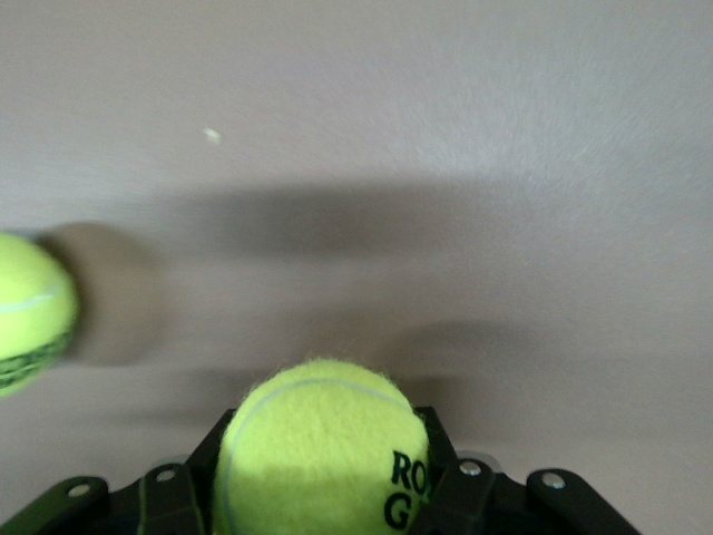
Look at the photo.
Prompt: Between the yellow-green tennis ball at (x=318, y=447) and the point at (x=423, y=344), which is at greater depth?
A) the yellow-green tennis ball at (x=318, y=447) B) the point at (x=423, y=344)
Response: B) the point at (x=423, y=344)

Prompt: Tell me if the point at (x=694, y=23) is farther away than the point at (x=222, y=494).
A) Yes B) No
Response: A) Yes

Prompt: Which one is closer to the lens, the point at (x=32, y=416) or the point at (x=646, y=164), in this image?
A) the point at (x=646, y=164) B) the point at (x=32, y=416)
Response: A) the point at (x=646, y=164)

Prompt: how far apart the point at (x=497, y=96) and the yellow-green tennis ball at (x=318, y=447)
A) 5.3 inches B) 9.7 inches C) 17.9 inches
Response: A) 5.3 inches

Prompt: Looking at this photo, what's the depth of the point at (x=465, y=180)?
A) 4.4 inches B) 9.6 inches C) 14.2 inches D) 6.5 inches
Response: D) 6.5 inches

